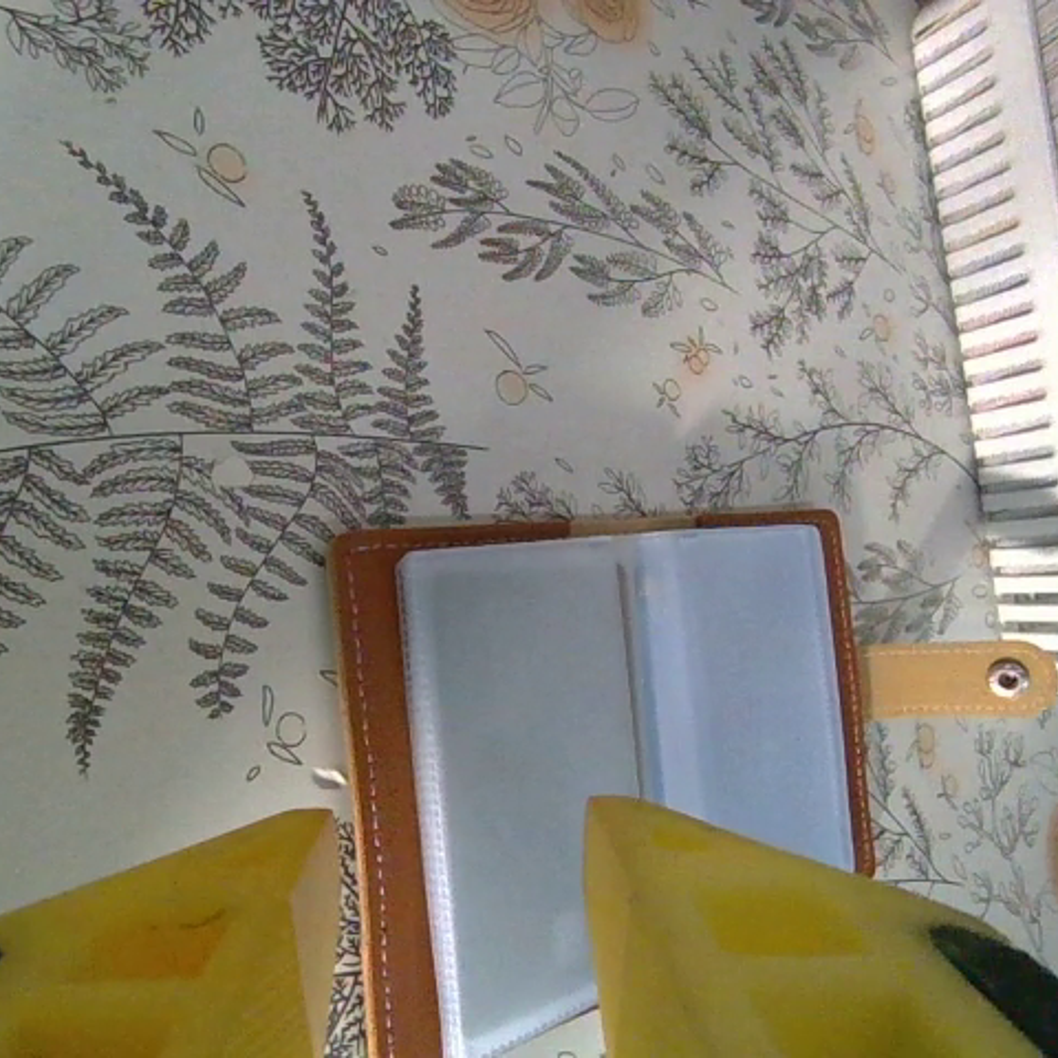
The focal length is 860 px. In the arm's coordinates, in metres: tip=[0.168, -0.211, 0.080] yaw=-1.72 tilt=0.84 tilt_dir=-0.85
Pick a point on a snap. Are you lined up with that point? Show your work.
Snap: pixel (1010, 679)
Spot straight below the gripper: (236, 780)
Offset right in the picture ≈ 0.204 m
Offset up in the picture ≈ 0.013 m
Picture right, in the arm's axes = (cos(yaw), sin(yaw)) = (cos(-1.72), sin(-1.72)) = (-0.149, -0.989)
Picture up, in the arm's axes = (-sin(yaw), cos(yaw)) = (0.989, -0.149)
Move = offset right × picture right + offset up × picture up = 0.204 × (-0.149, -0.989) + 0.013 × (0.989, -0.149) = (-0.018, -0.204) m
New position = tip + move = (0.168, -0.211) + (-0.018, -0.204) = (0.150, -0.415) m
Distance to move = √((-0.018)² + (-0.204)²) = 0.205 m
Lined up (within 0.02 m)? 0.205 ≥ 0.02, so no
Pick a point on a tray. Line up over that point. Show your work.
Tray: pixel (1001, 289)
Spot straight below the gripper: (236, 780)
Offset right in the picture ≈ 0.254 m
Offset up in the picture ≈ 0.141 m
Picture right, in the arm's axes = (cos(yaw), sin(yaw)) = (cos(-1.72), sin(-1.72)) = (-0.149, -0.989)
Picture up, in the arm's axes = (-sin(yaw), cos(yaw)) = (0.989, -0.149)
Move = offset right × picture right + offset up × picture up = 0.254 × (-0.149, -0.989) + 0.141 × (0.989, -0.149) = (0.102, -0.272) m
New position = tip + move = (0.168, -0.211) + (0.102, -0.272) = (0.270, -0.483) m
Distance to move = √(0.102² + (-0.272)²) = 0.290 m
Lined up before moving (within 0.02 m)? 0.290 ≥ 0.02, so no
